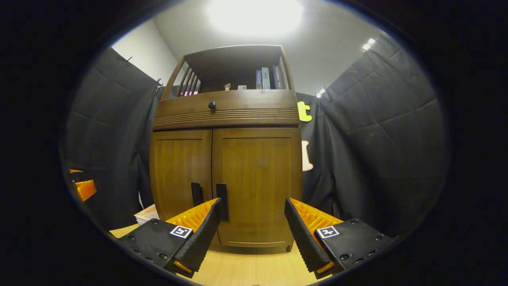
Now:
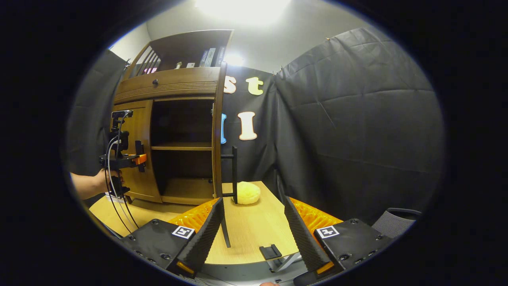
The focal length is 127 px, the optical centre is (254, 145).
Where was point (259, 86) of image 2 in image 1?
[307, 111]
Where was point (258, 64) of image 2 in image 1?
[298, 87]
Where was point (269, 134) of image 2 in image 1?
[323, 162]
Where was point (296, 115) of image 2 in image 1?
[354, 139]
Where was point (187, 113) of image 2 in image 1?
hidden
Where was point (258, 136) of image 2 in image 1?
[314, 166]
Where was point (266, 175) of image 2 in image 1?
[321, 205]
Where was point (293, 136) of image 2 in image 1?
[352, 162]
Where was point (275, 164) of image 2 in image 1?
[331, 193]
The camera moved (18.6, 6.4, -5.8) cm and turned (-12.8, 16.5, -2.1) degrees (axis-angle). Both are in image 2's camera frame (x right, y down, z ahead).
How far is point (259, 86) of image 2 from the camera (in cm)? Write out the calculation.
In image 1: (307, 111)
Lens distortion: too large to triangulate
Depth ≈ 139.2 cm
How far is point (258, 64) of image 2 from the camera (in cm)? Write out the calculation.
In image 1: (298, 87)
Lens distortion: too large to triangulate
Depth ≈ 143.3 cm
